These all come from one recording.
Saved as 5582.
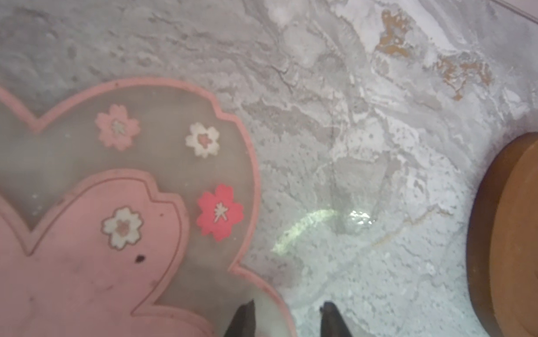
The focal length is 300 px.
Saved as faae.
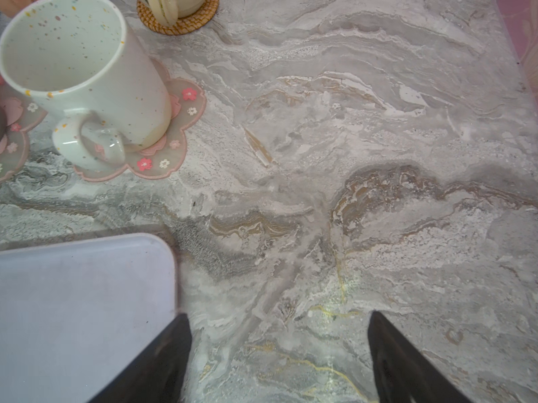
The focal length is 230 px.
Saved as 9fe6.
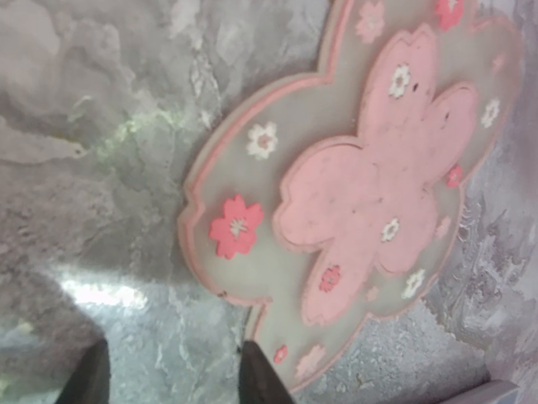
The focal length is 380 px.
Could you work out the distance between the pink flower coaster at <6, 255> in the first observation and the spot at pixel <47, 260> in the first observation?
roughly 9 millimetres

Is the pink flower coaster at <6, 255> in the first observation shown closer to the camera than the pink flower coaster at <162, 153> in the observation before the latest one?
yes

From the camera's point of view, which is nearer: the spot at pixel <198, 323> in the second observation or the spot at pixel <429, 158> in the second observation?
the spot at pixel <198, 323> in the second observation

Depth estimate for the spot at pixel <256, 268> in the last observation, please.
roughly 121 millimetres

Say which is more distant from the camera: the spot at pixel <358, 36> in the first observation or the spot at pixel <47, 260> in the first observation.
the spot at pixel <358, 36> in the first observation

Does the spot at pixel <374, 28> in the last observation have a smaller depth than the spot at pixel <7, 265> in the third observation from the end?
no

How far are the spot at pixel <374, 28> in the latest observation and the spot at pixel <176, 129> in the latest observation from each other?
roughly 66 millimetres

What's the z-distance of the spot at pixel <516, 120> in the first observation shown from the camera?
roughly 146 millimetres

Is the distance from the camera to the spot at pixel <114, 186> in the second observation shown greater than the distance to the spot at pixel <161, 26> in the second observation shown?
no

